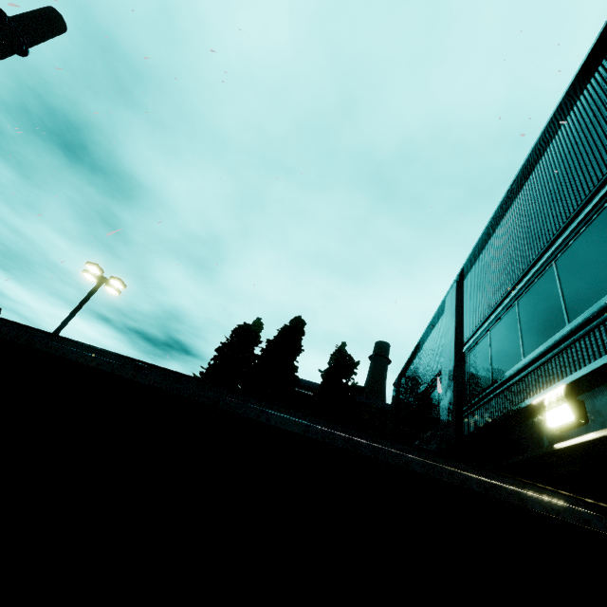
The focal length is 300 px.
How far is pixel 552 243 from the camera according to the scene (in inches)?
201

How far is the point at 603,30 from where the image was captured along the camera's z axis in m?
4.66

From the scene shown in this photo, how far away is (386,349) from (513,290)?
41.9 m

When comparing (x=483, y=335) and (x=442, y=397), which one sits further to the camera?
(x=442, y=397)

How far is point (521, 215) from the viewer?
21.4ft

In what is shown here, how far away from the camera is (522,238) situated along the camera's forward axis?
6238mm

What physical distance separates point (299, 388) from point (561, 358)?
1342 inches

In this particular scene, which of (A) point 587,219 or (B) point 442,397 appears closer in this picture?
(A) point 587,219

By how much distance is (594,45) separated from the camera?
4809mm

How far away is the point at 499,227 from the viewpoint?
24.9ft

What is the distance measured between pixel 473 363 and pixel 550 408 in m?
3.41

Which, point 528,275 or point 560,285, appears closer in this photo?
point 560,285

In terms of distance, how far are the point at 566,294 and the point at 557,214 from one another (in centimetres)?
150

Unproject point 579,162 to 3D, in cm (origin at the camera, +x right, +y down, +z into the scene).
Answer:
(445, -228, 491)

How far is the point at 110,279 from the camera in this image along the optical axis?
16125mm

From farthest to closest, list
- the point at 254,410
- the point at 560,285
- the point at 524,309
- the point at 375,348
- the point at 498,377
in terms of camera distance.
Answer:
the point at 375,348, the point at 498,377, the point at 524,309, the point at 560,285, the point at 254,410

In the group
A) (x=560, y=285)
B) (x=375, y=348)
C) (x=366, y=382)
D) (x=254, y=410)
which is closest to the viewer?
(x=254, y=410)

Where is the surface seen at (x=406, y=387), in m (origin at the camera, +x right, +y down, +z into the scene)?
(4.83, 3.94, 14.24)

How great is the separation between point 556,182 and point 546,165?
0.76 meters

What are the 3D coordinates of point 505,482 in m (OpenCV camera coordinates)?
(1.66, 1.47, 2.49)

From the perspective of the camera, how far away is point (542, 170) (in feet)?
19.8

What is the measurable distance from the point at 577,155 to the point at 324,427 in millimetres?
6039

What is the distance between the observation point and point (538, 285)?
5.48 meters
